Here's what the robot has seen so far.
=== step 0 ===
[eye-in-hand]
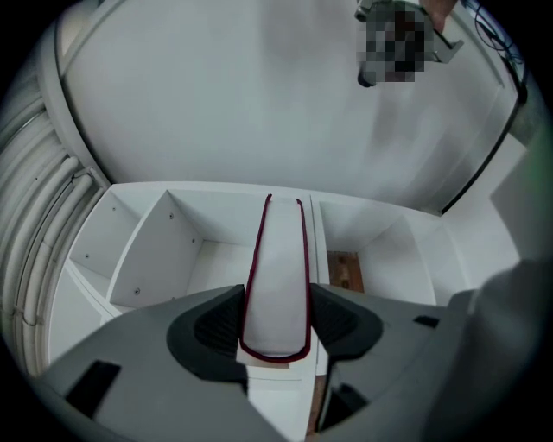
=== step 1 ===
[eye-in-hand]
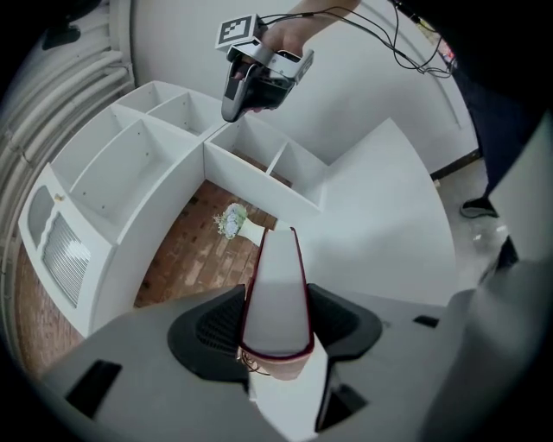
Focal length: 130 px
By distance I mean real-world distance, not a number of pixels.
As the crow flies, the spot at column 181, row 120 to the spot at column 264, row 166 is 21.9 inches.
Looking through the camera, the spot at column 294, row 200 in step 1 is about 19.9 inches away.
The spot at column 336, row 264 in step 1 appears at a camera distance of 12.8 inches.
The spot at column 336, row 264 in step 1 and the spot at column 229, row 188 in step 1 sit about 21.2 inches from each other.
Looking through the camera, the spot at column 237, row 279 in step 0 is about 14.8 inches away.
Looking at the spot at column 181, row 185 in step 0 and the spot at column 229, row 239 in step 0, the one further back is the spot at column 229, row 239 in step 0.
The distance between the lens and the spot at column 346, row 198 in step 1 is 16.0 inches.
